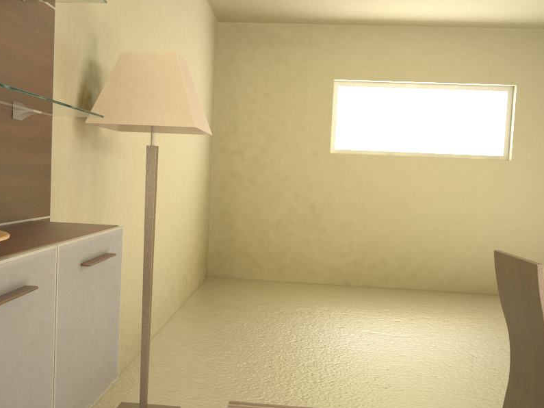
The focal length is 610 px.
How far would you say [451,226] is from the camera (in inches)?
277

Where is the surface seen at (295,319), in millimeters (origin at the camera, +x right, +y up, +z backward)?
(203, -1011, -5319)

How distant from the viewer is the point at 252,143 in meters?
7.10

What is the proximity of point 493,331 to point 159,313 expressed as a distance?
2845mm

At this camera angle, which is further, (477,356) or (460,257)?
(460,257)

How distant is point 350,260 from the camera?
23.3 ft

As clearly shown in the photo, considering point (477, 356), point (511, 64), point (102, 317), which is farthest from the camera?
point (511, 64)

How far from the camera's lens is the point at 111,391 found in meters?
3.33

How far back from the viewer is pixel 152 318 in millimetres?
4405

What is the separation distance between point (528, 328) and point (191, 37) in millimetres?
4205

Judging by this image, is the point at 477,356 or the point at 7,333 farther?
the point at 477,356

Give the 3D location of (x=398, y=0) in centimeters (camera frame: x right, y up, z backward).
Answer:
(122, 197, -599)

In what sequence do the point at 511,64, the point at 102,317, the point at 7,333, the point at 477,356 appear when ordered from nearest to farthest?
the point at 7,333 < the point at 102,317 < the point at 477,356 < the point at 511,64

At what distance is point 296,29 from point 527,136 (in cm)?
287

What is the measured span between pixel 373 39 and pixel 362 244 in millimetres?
2339

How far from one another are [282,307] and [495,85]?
357 centimetres

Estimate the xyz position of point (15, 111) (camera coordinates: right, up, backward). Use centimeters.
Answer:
(-87, 31, -201)

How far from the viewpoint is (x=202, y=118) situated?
2.96 m

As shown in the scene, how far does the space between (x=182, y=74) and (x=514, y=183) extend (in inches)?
210

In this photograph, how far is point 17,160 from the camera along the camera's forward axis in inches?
81.4

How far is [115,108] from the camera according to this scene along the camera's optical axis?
266 cm

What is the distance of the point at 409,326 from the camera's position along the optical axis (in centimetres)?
528
